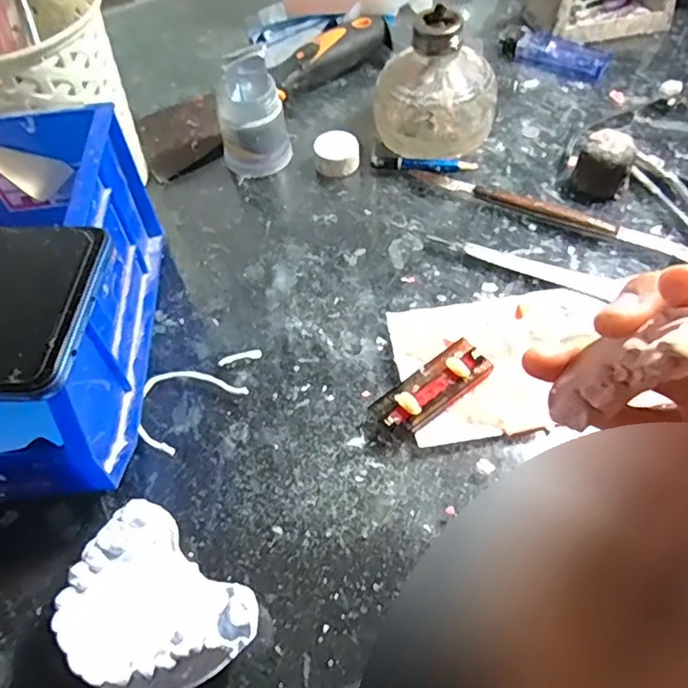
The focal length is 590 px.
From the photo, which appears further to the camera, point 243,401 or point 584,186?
point 584,186

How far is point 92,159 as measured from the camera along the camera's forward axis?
10.19 inches

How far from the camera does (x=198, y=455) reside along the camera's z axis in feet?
0.888

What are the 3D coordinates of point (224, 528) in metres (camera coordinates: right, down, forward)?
(-0.051, 0.079, 0.253)

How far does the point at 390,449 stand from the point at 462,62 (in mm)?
242

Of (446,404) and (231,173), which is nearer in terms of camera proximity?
(446,404)

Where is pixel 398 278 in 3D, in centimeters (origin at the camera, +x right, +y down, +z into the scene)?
(3.0, -3.6, 32.6)

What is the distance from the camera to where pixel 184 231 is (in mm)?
356

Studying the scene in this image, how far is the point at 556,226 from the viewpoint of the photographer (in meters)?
0.339

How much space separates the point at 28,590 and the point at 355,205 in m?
0.261

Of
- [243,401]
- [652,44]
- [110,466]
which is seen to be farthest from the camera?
[652,44]

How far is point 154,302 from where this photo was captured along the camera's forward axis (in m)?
0.319

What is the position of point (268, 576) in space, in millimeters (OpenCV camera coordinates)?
(-31, 95, 240)

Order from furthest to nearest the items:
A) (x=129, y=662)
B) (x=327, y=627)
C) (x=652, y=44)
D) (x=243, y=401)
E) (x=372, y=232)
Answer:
(x=652, y=44) → (x=372, y=232) → (x=243, y=401) → (x=327, y=627) → (x=129, y=662)

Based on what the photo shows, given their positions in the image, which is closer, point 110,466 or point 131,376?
point 110,466

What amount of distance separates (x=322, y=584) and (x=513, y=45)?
405mm

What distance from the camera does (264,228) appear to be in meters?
0.356

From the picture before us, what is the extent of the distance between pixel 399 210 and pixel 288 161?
0.287 feet

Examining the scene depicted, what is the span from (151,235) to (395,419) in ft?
0.600

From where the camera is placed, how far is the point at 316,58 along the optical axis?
416 millimetres

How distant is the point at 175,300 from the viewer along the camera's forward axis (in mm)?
326

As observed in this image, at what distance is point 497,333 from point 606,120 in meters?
0.199

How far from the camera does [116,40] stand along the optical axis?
0.484m
